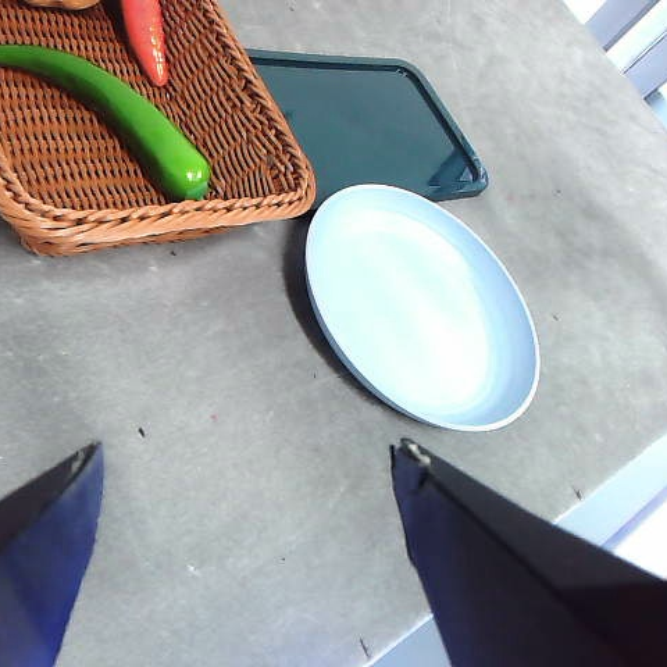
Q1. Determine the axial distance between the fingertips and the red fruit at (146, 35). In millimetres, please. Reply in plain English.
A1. The forward offset of the red fruit at (146, 35) from the gripper's fingertips along the gripper's pointing direction is 366 mm.

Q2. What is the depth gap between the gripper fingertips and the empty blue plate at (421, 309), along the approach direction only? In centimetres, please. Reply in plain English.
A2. The forward distance from the fingertips along the approach axis to the empty blue plate at (421, 309) is 33.9 cm.

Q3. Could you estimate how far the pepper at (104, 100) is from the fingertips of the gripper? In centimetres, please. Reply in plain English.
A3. The pepper at (104, 100) is located 31.9 cm from the end effector's fingertips.

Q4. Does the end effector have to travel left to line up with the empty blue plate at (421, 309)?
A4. No

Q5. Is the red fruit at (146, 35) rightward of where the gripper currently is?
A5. No

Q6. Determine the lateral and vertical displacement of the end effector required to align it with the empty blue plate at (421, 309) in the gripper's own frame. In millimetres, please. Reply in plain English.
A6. To line the gripper up with the empty blue plate at (421, 309) in its own frame, it should move 125 mm right and 75 mm down.

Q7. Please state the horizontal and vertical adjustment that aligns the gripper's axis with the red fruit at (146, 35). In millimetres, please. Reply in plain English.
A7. The sideways and vertical offset from the gripper's axis to the red fruit at (146, 35) is 71 mm left and 110 mm up.

